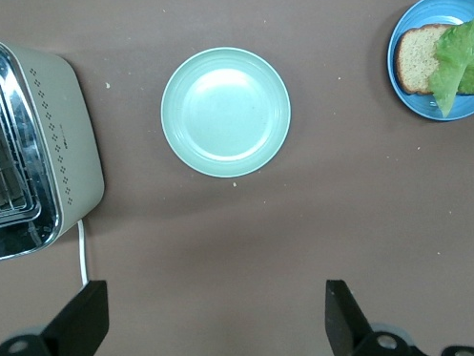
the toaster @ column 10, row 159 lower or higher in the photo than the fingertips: higher
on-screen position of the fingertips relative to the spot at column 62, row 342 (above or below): above
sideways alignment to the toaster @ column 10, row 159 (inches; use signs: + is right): -10.1
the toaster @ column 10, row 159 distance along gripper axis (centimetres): 26.0
